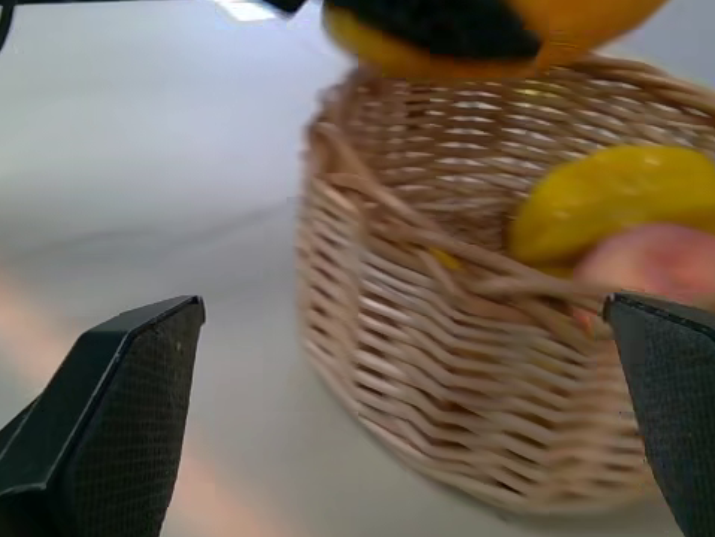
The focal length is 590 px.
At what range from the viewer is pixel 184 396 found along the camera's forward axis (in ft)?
0.29

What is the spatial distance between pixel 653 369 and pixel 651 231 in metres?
0.16

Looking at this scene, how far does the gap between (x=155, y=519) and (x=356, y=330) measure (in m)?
0.13

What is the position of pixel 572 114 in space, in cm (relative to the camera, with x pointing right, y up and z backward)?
(10.9, 7.8, -30.1)

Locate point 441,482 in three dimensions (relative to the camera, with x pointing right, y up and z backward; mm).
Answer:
(30, -77, -209)

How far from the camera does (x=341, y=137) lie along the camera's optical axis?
0.19 metres

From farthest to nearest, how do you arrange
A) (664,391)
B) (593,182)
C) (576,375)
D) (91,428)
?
1. (593,182)
2. (576,375)
3. (664,391)
4. (91,428)

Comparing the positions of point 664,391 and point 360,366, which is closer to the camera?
point 664,391

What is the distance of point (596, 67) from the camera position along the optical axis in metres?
0.29

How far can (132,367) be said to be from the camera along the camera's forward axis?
7.1 centimetres

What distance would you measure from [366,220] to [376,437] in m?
0.09

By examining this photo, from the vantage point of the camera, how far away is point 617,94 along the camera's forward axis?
290 mm

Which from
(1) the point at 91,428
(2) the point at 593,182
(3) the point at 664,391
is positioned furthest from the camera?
(2) the point at 593,182

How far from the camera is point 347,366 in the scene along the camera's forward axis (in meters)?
0.22

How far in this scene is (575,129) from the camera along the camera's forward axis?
304 millimetres

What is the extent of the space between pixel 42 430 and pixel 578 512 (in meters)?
0.18

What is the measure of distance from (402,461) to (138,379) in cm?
15.9

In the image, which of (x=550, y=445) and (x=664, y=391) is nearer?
(x=664, y=391)

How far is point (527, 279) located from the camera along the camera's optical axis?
0.15m

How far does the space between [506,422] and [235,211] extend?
208 mm

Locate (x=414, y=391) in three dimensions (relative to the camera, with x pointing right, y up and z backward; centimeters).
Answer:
(1.8, -4.0, -18.8)

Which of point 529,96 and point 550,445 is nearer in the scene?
point 550,445

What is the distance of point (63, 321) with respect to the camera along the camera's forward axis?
25.0 centimetres
